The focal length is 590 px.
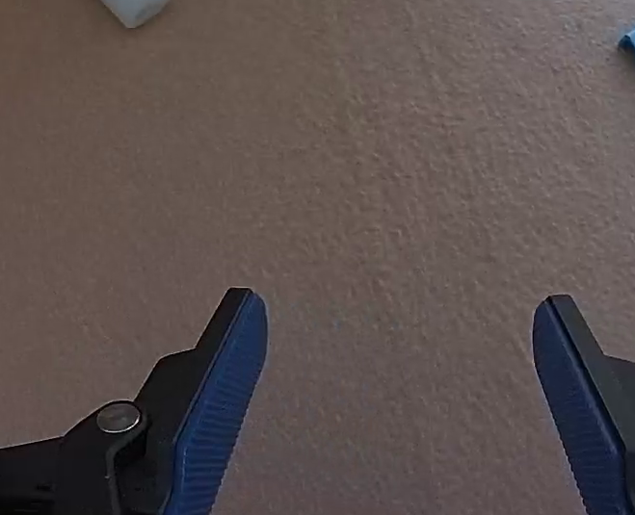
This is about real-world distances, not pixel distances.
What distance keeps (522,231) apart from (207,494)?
0.481 feet

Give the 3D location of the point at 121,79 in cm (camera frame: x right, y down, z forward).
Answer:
(-7.0, -6.0, 19.4)

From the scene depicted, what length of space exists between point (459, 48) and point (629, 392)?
6.51 inches

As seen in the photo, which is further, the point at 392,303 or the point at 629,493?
the point at 392,303

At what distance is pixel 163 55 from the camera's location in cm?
19.9

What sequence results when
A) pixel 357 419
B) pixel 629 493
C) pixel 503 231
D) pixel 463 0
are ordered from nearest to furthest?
pixel 629 493
pixel 357 419
pixel 503 231
pixel 463 0

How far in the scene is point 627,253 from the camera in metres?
0.195

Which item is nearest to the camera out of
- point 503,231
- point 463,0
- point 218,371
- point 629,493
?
point 629,493

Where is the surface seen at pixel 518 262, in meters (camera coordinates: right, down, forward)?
(0.067, 0.003, 0.190)

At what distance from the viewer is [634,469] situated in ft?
0.228

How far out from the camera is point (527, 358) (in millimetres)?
181

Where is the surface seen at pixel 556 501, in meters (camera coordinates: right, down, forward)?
(0.072, 0.082, 0.169)

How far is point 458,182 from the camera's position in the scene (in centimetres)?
19.6

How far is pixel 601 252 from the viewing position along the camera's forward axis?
194mm

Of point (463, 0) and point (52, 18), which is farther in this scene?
point (463, 0)

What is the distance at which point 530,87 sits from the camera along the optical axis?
0.692 feet

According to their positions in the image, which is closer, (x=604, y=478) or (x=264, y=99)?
(x=604, y=478)

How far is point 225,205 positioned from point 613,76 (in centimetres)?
16.6

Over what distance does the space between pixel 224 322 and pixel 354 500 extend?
87 mm

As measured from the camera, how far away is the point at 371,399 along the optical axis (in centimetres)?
17.4

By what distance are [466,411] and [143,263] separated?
0.108 metres

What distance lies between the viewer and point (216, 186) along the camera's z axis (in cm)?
18.8

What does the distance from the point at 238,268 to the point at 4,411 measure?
0.290 feet
